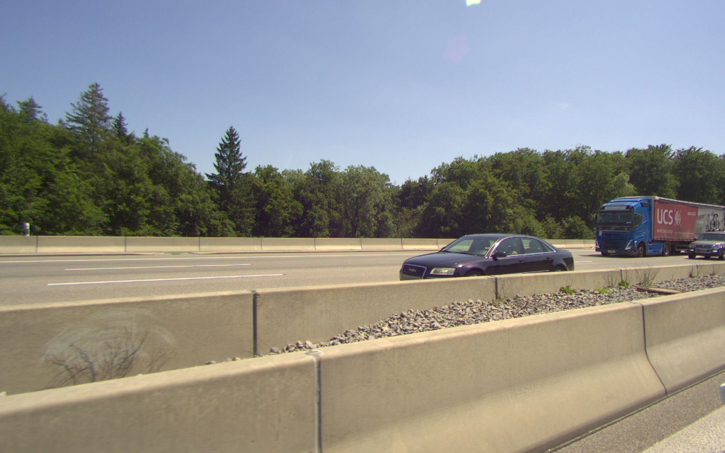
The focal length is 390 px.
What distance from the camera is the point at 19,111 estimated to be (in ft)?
139

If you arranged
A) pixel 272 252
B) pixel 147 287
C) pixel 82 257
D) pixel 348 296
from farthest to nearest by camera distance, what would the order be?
1. pixel 272 252
2. pixel 82 257
3. pixel 147 287
4. pixel 348 296

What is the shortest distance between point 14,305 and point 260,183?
67.9m

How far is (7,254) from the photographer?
1620 cm

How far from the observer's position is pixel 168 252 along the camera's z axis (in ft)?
63.6

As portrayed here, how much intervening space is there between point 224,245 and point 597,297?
20121 mm

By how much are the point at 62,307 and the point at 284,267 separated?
7471 mm

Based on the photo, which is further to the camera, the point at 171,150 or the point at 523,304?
the point at 171,150

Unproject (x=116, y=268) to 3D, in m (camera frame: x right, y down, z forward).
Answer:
(-7.77, 1.29, 12.25)

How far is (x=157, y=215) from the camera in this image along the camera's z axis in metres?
51.6

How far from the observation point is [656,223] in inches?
1088

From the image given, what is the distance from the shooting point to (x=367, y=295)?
4.53 metres

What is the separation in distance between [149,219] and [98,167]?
9.11 meters

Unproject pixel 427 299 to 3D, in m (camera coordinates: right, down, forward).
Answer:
(0.83, 0.91, 5.00)

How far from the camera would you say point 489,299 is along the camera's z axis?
538cm

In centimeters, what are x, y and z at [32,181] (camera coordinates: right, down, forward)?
(-3412, -444, 4017)

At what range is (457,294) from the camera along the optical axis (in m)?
5.30

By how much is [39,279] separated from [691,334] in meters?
12.8

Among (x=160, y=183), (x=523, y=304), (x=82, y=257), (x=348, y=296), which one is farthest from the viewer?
(x=160, y=183)

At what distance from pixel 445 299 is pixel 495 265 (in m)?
4.49

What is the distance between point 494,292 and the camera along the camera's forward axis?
564cm

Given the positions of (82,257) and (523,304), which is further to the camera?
(82,257)

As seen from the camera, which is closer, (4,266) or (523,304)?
(523,304)
